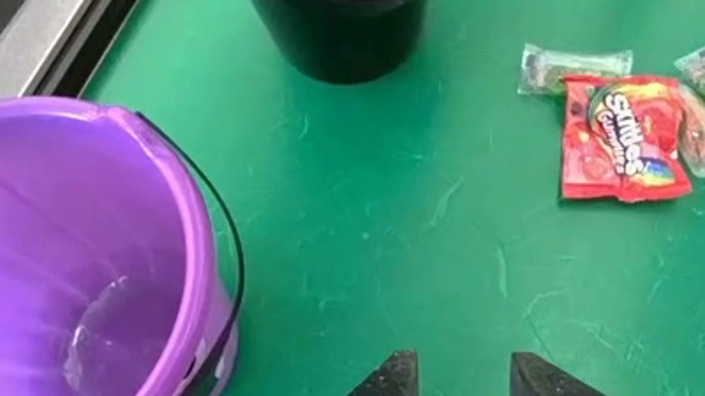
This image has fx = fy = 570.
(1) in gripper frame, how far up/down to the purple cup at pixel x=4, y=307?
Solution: Down 2.5 inches.
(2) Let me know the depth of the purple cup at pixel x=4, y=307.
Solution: Around 11.9 inches.
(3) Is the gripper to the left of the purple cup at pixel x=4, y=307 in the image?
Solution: no
